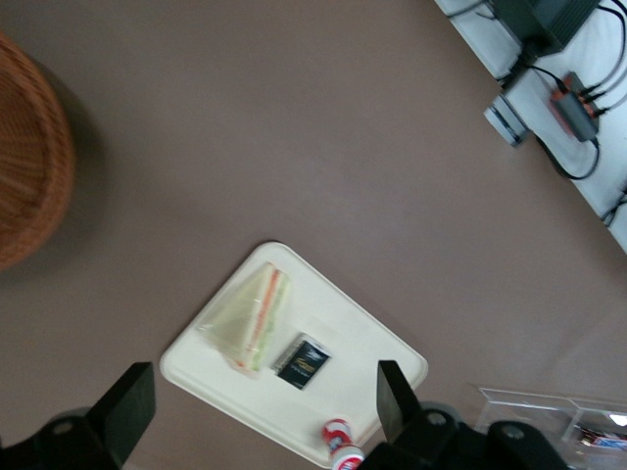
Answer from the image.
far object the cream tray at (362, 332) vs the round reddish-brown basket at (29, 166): The cream tray
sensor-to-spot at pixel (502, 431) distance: 0.10 meters
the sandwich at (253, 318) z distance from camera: 0.57 meters
